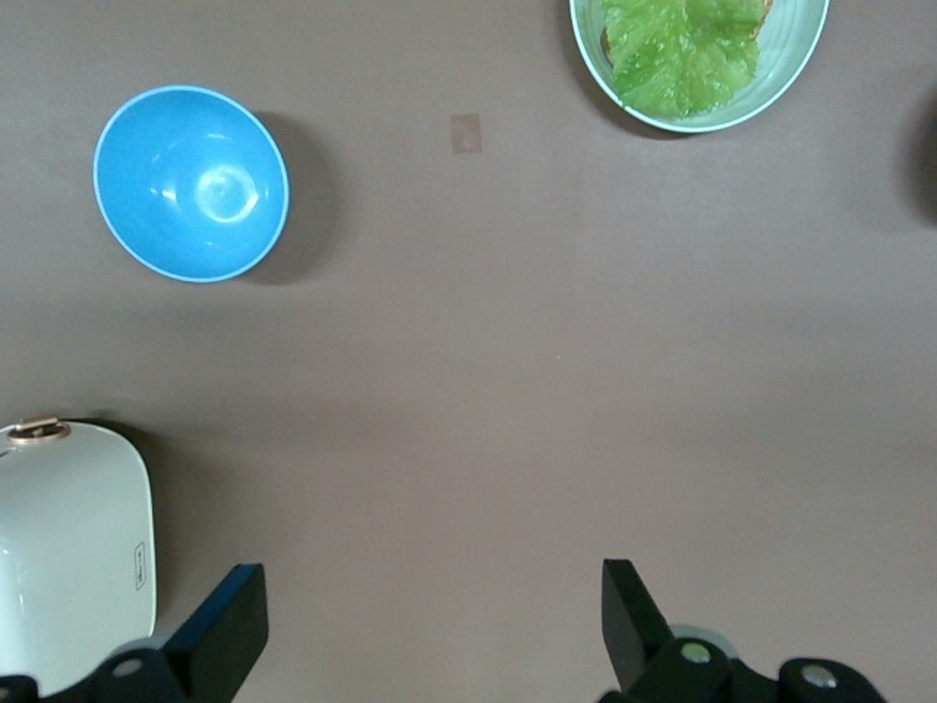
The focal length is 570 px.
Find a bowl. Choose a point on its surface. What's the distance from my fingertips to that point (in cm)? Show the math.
Where the fingertips would meet: pixel (437, 572), depth ≈ 16.4 cm
Bowl: pixel (191, 169), depth ≈ 43.8 cm
Ahead = object depth - fingertip depth = 43.8 - 16.4 = 27.4 cm
Right of the fingertips ≈ -20.9 cm
Down from the fingertips ≈ -20.9 cm
Total distance = √(ahead² + right² + down²) = √(27.4² + (-20.9)² + (-20.9)²) = 40.3 cm
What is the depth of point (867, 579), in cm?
56.3
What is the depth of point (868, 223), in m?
0.485
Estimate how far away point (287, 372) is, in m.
0.487
